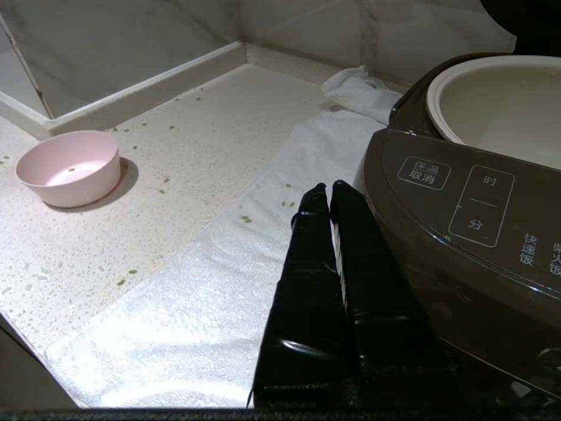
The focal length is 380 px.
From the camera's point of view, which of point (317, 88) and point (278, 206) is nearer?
point (278, 206)

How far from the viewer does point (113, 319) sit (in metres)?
0.360

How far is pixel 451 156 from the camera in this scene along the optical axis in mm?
189

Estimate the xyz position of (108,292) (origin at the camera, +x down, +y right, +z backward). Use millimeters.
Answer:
(83, -173, -390)

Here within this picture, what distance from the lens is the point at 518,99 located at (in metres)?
0.345

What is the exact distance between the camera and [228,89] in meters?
0.706

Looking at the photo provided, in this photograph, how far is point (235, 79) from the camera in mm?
734

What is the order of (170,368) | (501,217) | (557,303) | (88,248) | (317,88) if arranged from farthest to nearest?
(317,88) → (88,248) → (170,368) → (501,217) → (557,303)

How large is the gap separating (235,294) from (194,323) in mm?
45

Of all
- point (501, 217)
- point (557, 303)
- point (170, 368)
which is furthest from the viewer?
point (170, 368)

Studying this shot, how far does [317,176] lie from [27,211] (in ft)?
1.208

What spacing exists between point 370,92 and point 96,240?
1.460 feet

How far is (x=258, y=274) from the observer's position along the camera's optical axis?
0.385 metres

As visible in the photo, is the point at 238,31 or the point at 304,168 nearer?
the point at 304,168

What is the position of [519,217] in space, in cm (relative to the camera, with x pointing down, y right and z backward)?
(0.3, 10.5, -15.9)

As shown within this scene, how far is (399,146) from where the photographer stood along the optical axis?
19.7 cm

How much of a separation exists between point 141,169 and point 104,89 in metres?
0.169

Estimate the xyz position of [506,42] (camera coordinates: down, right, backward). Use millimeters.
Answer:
(-229, 309, -494)

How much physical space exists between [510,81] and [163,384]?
40.6cm

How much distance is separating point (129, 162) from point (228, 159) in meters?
0.143

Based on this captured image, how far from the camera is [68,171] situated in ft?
1.776

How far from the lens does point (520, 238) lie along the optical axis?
15.2cm

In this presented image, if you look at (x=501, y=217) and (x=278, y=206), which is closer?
(x=501, y=217)
